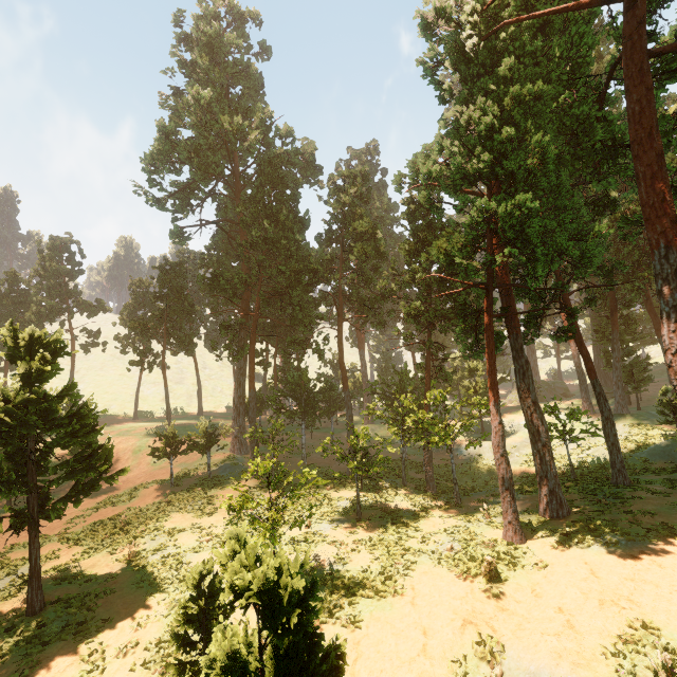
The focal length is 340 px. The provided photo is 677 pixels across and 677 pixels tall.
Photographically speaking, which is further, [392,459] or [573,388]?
[573,388]

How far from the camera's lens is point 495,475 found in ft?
102

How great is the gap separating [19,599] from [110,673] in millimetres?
7119

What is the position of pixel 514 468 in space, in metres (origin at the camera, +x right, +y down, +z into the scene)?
(16.05, 11.81, 30.84)

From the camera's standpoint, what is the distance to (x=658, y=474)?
797 inches

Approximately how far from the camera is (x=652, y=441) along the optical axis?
2561 cm

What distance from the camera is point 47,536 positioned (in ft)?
73.5

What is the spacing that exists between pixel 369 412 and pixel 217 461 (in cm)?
1717

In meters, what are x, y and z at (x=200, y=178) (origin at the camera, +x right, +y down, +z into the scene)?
(-13.94, -16.19, 34.19)

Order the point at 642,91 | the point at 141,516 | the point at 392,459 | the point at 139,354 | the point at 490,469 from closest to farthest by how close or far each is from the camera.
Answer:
the point at 642,91
the point at 141,516
the point at 490,469
the point at 392,459
the point at 139,354

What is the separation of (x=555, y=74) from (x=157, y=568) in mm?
28488

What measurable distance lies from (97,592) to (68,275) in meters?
56.7

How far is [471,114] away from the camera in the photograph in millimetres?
15289

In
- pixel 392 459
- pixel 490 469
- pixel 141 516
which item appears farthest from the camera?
pixel 392 459

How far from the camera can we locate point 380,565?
47.7 ft

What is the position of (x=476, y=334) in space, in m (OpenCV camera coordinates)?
(7.79, -0.21, 19.11)

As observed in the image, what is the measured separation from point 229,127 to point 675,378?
35257 millimetres

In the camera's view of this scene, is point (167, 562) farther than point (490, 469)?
No

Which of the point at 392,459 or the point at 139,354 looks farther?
the point at 139,354

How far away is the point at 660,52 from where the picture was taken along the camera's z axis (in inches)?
476

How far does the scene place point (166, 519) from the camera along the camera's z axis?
21328mm

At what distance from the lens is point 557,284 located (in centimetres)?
1967

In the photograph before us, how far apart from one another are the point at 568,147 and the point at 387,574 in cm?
1952
